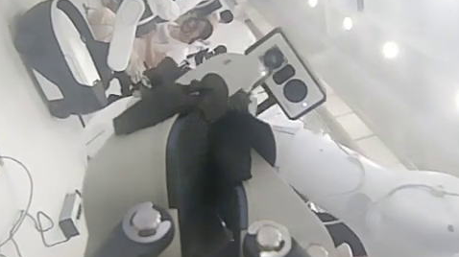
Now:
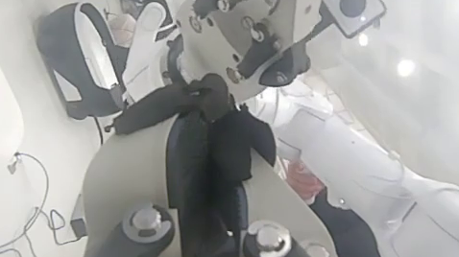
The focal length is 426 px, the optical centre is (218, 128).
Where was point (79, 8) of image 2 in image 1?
[55, 4]
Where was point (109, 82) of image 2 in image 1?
[91, 79]
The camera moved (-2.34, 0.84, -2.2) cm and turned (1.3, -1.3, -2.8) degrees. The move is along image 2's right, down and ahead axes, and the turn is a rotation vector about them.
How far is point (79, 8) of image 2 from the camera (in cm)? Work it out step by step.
In image 1: (55, 4)
Lens distortion: small
With the camera's turn undone = (55, 4) rotated by (-1.3, 1.3, 2.8) degrees = (73, 8)
Shift in x = 73 − 79 = -6 px, too small to triangulate
Depth by eye ≈ 242.9 cm
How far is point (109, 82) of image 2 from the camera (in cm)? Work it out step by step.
In image 1: (91, 79)
Lens distortion: small
With the camera's turn undone = (91, 79) rotated by (-1.3, 1.3, 2.8) degrees = (104, 83)
Shift in x = 104 − 109 = -5 px, too small to triangulate
Depth by eye ≈ 257.1 cm
